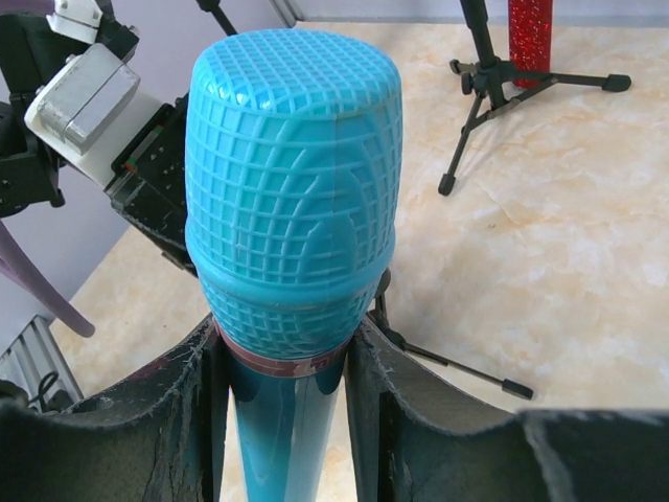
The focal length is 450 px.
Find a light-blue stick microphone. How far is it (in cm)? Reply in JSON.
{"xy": [294, 133], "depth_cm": 6.8}
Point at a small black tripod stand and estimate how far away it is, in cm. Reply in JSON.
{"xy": [491, 72], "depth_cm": 43.4}
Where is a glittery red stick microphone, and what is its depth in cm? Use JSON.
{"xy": [525, 58], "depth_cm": 44.9}
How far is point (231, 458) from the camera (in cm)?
44.9
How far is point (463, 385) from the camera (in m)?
0.372
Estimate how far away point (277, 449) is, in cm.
13.8
